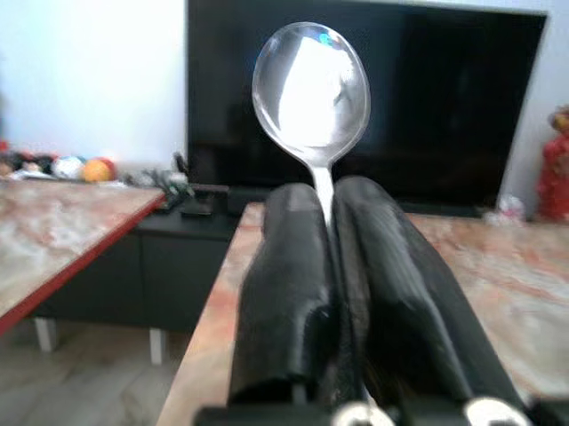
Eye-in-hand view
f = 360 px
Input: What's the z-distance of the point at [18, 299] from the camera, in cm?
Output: Approximately 42.1 centimetres.
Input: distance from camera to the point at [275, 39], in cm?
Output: Roughly 12.4 centimetres from the viewpoint.
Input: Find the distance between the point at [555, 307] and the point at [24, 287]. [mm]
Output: The distance is about 702 millimetres.
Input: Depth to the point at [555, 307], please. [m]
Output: The camera is 0.483 metres from the point at [555, 307].
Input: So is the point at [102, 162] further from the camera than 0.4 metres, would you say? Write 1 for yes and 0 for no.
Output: 1
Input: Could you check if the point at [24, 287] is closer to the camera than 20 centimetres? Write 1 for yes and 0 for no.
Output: 0
